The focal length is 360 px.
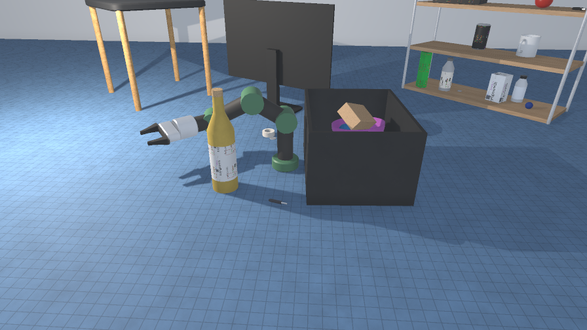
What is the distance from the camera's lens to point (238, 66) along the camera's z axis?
69.08 inches

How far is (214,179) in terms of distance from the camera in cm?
105.6

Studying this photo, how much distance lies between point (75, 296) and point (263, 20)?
1.270m

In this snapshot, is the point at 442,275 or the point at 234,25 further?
the point at 234,25

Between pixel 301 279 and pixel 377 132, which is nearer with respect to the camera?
pixel 301 279

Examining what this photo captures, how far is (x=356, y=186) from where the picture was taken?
99.1cm

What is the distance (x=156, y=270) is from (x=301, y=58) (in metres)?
1.074

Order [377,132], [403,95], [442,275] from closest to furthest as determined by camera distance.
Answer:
1. [442,275]
2. [377,132]
3. [403,95]

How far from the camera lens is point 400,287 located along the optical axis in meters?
0.754

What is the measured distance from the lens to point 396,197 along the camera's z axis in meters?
1.006

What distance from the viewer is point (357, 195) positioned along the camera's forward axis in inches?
39.50

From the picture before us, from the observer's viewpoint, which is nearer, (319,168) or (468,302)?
(468,302)

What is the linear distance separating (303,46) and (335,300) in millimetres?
1108

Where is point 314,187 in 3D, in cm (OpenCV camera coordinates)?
(5.6, 6.2, 99.2)

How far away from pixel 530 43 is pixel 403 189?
1.232 m

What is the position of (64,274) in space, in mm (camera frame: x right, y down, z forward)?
(-490, 234, 778)

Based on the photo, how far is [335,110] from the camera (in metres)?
1.297

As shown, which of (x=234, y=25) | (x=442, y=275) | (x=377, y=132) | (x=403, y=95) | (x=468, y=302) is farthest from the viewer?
(x=403, y=95)

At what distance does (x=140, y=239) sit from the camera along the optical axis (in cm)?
87.9

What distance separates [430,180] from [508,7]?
0.986 meters

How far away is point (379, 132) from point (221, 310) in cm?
55.4

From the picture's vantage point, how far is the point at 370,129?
113.9 cm

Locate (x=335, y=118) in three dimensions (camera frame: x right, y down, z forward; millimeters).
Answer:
(152, -169, 1311)
